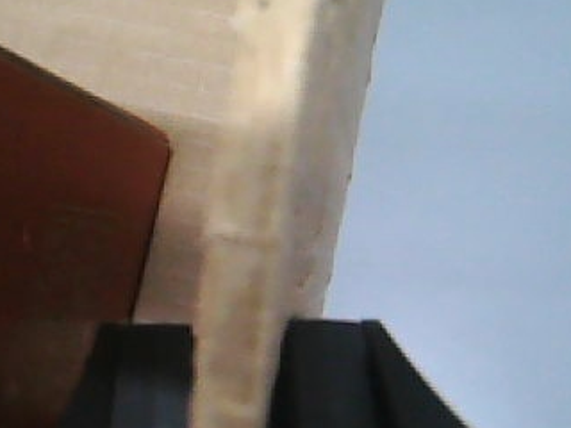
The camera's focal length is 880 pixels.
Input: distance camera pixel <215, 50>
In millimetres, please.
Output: 270 mm.
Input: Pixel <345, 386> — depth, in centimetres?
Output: 9.5 cm.
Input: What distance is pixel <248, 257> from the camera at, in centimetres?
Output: 8.6 cm.
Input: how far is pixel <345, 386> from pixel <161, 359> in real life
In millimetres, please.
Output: 20 mm.
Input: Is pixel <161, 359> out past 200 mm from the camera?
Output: No.
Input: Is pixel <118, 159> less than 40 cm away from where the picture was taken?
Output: Yes.
